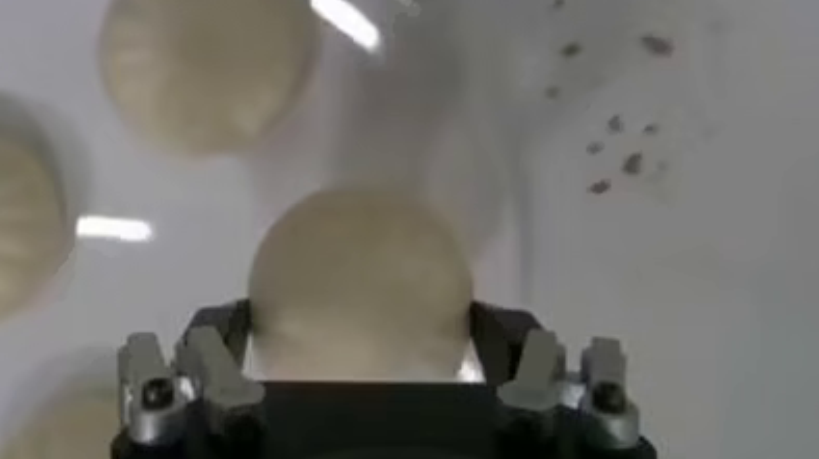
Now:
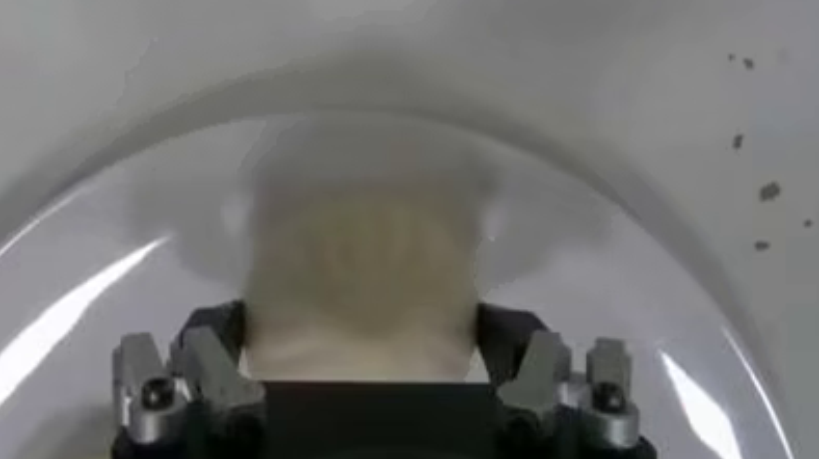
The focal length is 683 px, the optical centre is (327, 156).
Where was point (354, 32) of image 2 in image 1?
out of view
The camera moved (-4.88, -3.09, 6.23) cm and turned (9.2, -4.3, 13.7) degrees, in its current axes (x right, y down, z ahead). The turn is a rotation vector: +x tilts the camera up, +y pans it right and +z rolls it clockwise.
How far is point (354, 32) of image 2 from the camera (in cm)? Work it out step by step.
Match in image 1: out of view, so can't triangulate
Estimated depth: about 26.0 cm
